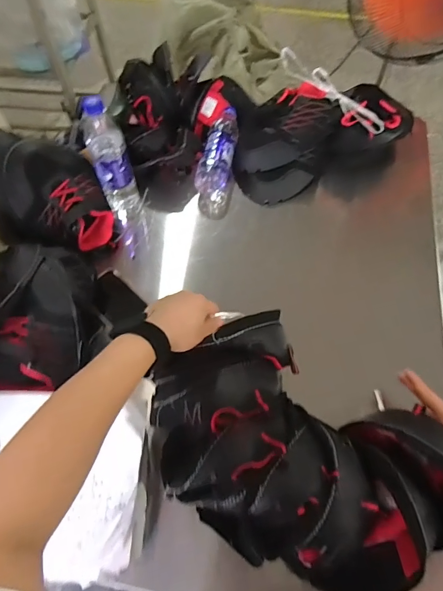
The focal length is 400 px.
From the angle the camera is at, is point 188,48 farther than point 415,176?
Yes

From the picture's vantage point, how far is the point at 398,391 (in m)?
0.658

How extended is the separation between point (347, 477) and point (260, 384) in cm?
14.6

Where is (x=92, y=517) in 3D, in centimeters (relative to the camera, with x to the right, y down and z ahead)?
(-15.1, 26.0, 46.6)

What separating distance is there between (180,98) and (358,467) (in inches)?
30.39

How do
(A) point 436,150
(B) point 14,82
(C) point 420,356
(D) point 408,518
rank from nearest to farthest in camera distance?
(D) point 408,518 < (C) point 420,356 < (B) point 14,82 < (A) point 436,150

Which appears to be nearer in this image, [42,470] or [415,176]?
[42,470]

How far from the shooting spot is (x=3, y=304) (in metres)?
0.550

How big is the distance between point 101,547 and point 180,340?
0.839 ft

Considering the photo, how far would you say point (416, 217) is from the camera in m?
0.808

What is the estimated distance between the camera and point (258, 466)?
0.427 m

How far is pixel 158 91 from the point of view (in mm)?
805

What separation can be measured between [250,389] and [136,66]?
694 millimetres

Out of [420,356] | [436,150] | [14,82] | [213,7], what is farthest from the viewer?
[436,150]

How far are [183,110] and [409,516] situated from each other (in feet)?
2.678

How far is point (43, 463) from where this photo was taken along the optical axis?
31.2 centimetres

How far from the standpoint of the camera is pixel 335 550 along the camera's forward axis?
475 millimetres

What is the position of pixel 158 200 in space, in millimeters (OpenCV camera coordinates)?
(-137, -208, 867)

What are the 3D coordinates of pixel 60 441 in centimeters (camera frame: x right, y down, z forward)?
(-13.2, 11.9, 32.4)

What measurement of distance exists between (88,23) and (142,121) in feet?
1.589

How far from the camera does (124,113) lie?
2.994 feet

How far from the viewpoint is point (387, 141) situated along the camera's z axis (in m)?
0.825

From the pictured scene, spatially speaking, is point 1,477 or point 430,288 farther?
point 430,288
